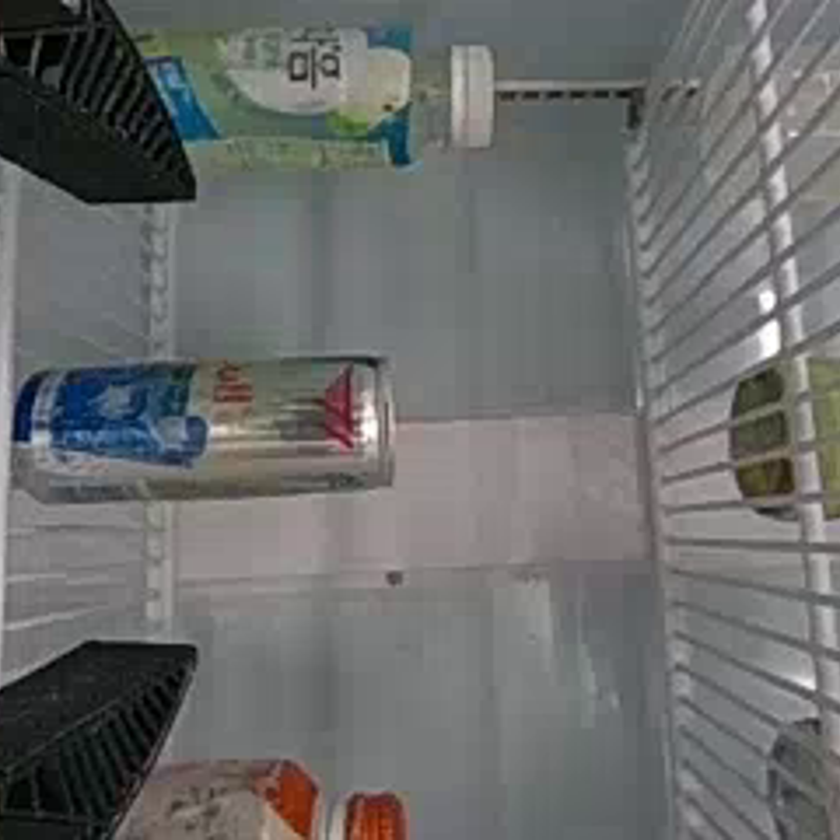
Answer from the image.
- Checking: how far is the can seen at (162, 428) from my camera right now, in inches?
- Looks like 10.4 inches.
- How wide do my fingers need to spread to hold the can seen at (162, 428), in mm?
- Probably around 48 millimetres.
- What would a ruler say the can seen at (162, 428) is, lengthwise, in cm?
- Probably 13.1 centimetres.
